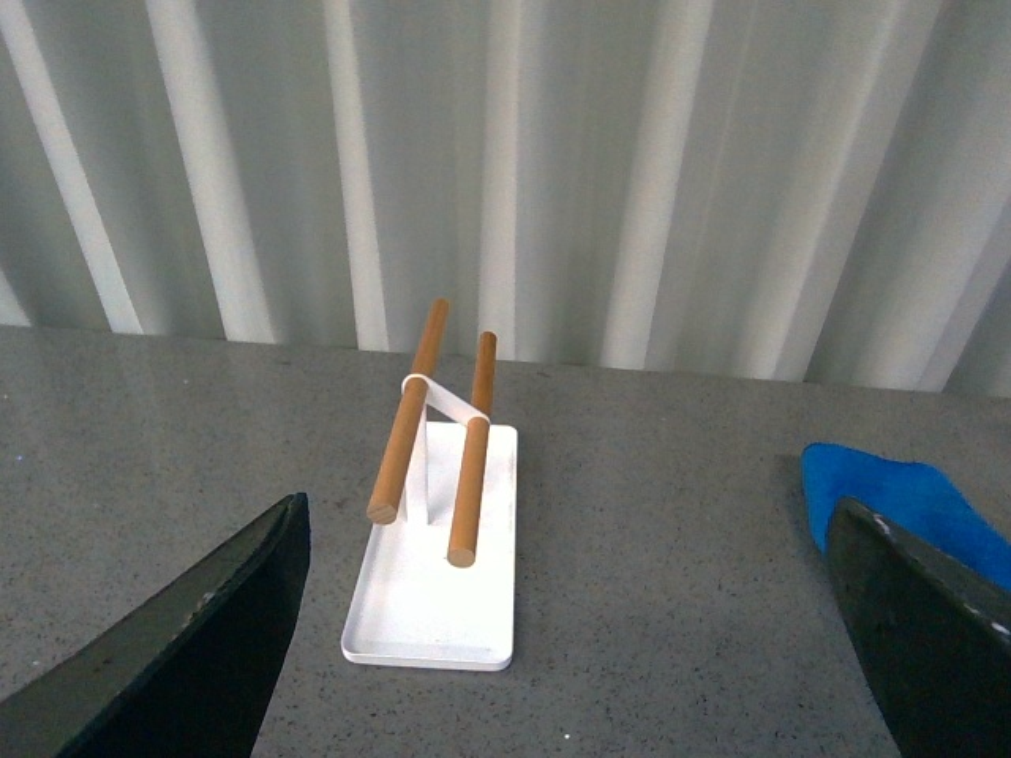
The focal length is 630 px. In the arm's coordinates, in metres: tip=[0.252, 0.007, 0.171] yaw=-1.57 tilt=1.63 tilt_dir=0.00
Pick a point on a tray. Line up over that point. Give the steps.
Tray: at (427, 624)
Where the gripper would land: below the picture
Gap right in the picture ≈ -0.051 m
Gap up in the picture ≈ 0.218 m
Picture right, in the arm's axes = (cos(yaw), sin(yaw)) = (cos(-1.57), sin(-1.57)) = (0.001, -1.000)
Picture up, in the arm's axes = (-sin(yaw), cos(yaw)) = (1.000, 0.001)
Move = gap right * picture right + gap up * picture up = -0.051 * (0.001, -1.000) + 0.218 * (1.000, 0.001) = (0.218, 0.051) m
Goal = tip + move = (0.252, 0.007) + (0.218, 0.051) = (0.470, 0.058) m
Length of the move = sqrt(0.218^2 + 0.051^2) = 0.224 m
Lined up before moving (within 0.02 m)? 0.224 >= 0.02, so no
